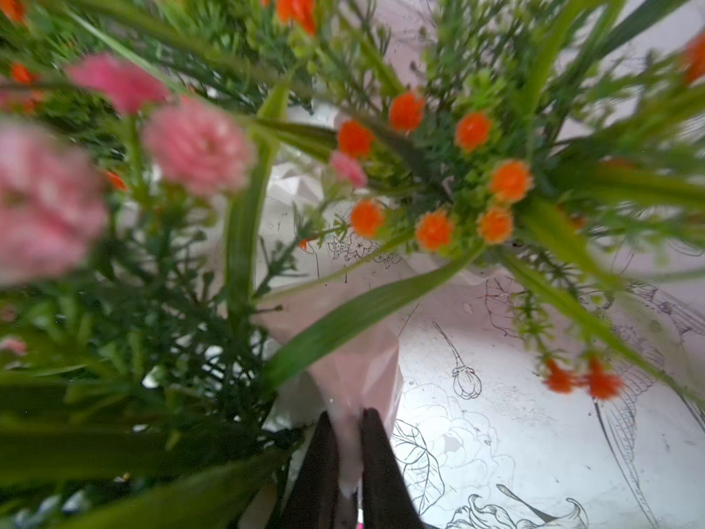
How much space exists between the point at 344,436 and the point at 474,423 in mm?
169

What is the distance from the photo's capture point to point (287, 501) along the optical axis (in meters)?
0.064

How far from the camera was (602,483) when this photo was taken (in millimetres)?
199

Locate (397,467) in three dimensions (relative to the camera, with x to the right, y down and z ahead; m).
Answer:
(0.011, 0.045, 0.072)

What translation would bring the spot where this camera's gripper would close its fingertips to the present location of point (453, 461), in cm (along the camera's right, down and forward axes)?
(7.3, 8.2, 12.0)

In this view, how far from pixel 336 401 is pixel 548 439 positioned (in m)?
0.196

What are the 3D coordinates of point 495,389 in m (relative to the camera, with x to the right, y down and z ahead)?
(0.101, 0.082, 0.213)

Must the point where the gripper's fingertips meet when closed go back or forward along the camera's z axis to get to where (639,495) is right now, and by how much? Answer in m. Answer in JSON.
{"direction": "forward", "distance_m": 0.099}

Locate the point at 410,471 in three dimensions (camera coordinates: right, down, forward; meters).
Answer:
(0.043, 0.141, 0.221)

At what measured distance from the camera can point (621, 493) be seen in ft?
0.644

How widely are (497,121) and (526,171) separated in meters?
0.018

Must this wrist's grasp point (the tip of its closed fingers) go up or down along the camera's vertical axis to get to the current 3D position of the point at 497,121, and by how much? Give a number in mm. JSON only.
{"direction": "up", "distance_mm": 86}

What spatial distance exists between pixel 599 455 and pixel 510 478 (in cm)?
5.7

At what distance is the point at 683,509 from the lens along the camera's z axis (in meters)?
0.190

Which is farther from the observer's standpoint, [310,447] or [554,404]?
[554,404]

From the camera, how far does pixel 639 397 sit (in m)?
0.197

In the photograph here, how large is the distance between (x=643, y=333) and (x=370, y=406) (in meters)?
0.212

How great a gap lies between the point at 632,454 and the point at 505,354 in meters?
0.092

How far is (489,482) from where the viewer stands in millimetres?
211

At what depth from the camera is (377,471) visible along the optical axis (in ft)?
0.231

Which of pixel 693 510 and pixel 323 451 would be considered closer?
pixel 323 451

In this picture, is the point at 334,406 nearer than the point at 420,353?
Yes

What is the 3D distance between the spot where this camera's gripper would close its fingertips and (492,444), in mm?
166

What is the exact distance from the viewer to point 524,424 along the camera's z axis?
20.8cm

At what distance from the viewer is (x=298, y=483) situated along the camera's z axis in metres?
0.068
